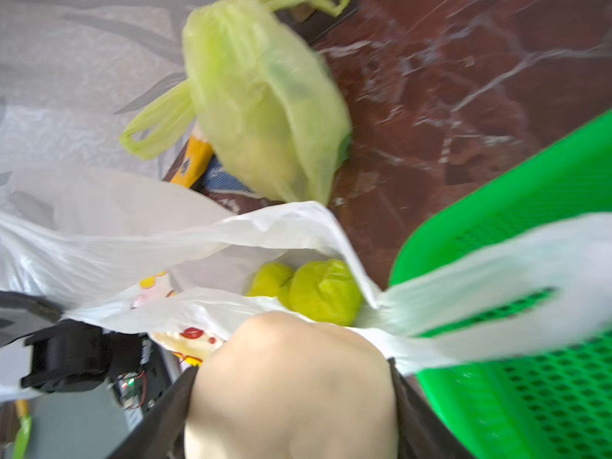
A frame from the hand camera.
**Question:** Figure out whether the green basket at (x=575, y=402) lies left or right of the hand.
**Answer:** right

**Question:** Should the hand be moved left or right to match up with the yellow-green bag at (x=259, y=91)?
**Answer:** left

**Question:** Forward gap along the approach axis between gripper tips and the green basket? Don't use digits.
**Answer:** six centimetres

